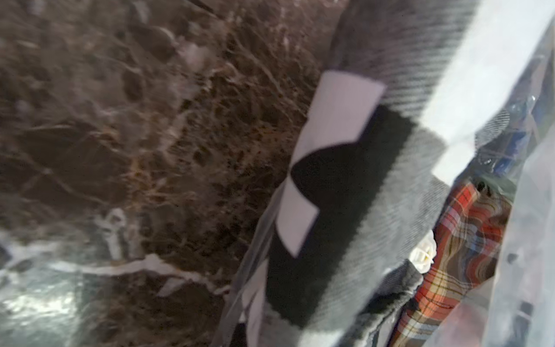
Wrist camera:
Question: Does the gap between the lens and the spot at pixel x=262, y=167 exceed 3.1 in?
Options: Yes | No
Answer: Yes

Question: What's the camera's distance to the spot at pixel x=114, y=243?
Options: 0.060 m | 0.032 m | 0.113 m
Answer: 0.113 m

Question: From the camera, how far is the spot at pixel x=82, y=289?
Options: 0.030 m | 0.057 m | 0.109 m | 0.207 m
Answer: 0.109 m

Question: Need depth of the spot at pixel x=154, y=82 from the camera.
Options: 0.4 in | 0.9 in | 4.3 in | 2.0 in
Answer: 4.3 in

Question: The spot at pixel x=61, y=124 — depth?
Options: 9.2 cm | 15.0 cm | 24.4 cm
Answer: 9.2 cm

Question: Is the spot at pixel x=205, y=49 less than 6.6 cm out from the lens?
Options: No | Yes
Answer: No

